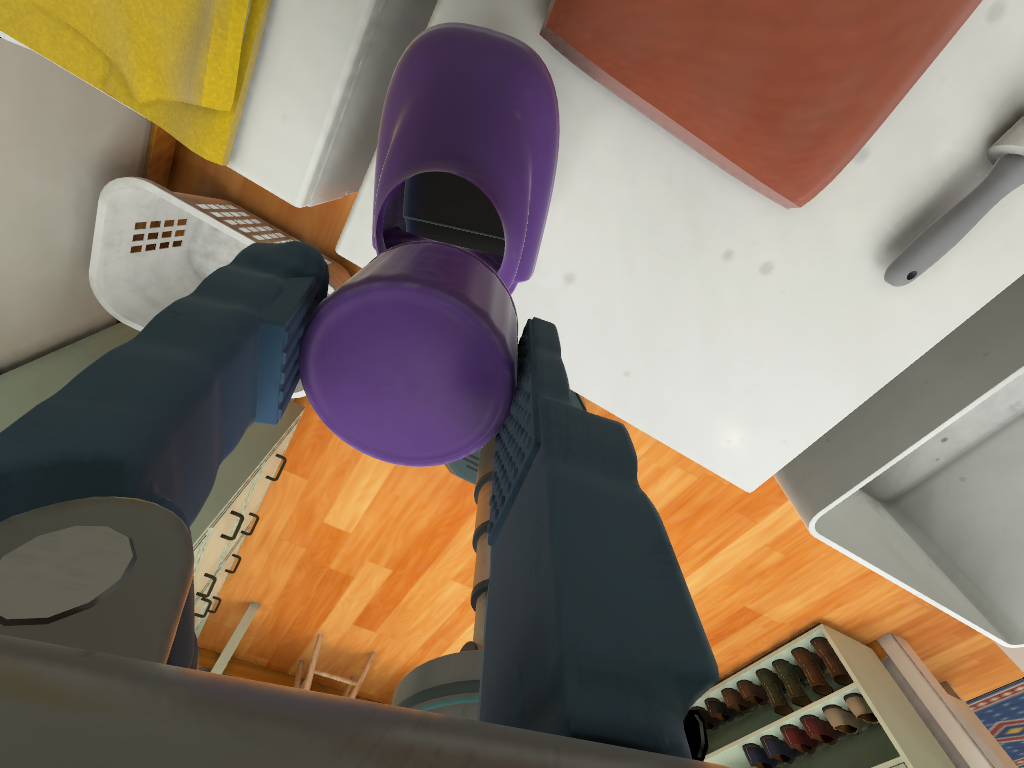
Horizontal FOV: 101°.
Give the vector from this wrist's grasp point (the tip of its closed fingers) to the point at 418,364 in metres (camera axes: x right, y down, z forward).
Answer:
(-0.023, 0.005, -0.038)

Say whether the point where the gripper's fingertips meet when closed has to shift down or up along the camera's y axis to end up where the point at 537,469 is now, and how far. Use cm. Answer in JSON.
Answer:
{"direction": "down", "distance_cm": 2.5}

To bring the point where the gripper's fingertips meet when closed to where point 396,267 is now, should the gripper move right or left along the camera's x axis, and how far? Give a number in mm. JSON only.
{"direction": "left", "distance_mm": 28}

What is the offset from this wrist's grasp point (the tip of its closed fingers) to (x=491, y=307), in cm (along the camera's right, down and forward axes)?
(-0.5, -1.0, -3.7)

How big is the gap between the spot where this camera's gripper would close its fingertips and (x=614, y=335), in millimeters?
338

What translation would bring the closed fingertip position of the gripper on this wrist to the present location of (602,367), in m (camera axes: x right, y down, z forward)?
(0.104, -0.009, 0.335)

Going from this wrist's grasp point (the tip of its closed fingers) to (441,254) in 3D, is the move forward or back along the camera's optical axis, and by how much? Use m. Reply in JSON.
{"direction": "back", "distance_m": 0.026}

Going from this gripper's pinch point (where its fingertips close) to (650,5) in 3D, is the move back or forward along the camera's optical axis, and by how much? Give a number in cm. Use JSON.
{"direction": "forward", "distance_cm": 13.5}

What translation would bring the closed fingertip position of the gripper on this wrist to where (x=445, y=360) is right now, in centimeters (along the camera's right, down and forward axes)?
(-1.6, 0.4, -3.9)

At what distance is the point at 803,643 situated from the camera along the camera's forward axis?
2.126 m

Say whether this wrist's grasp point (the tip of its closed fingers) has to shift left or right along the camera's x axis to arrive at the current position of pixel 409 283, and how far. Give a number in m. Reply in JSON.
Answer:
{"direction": "left", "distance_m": 0.023}

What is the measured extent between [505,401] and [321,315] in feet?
0.163

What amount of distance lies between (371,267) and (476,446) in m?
0.056

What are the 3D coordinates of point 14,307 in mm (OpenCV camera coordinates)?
(-1122, -173, 947)

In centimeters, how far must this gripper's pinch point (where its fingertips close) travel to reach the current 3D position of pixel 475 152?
9.2

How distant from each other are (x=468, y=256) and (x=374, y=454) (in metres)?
0.065

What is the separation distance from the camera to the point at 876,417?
0.572 m

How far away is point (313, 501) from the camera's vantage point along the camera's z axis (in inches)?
69.09

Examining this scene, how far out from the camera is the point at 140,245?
1193mm

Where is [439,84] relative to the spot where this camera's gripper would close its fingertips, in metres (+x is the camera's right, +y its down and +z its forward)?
(-0.030, -0.115, 0.030)
